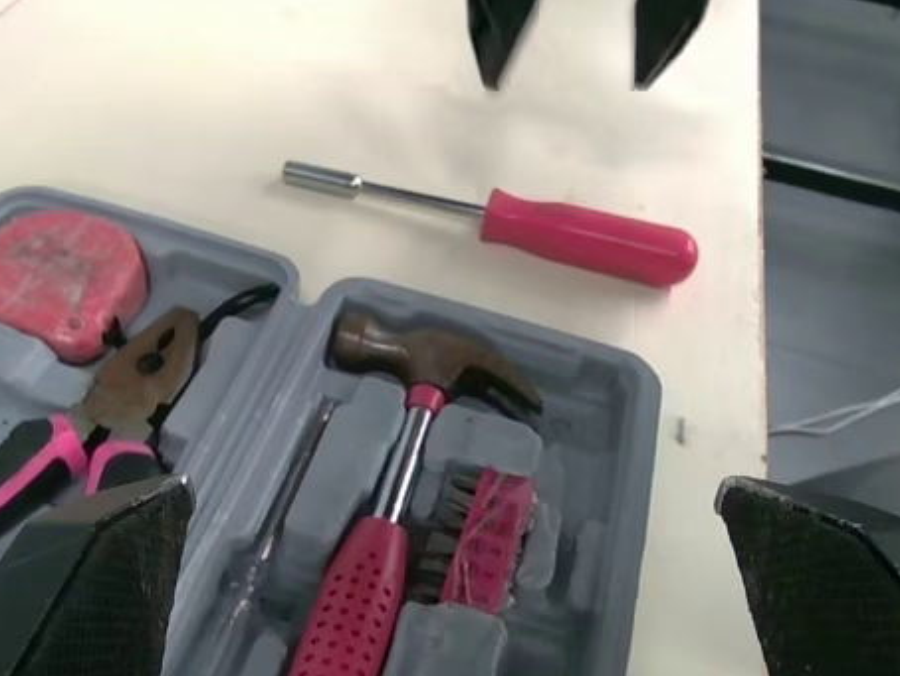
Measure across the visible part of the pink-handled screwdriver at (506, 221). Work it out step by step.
Real size ~ 17.5 cm
Edge pixels: (285, 172), (695, 264)
Apparent size = sqrt((695 - 285)**2 + (264 - 172)**2) = 420 px
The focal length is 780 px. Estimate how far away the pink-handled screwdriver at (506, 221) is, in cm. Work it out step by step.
Distance from the camera = focal length * real size / apparent size = 780 * 17.5 / 420 = 32.5 cm
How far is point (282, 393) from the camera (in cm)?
24.5
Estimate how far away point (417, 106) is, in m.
0.382
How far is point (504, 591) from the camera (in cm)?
21.1
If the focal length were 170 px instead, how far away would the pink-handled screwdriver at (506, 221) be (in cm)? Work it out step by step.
Distance from the camera = focal length * real size / apparent size = 170 * 17.5 / 420 = 7.1 cm
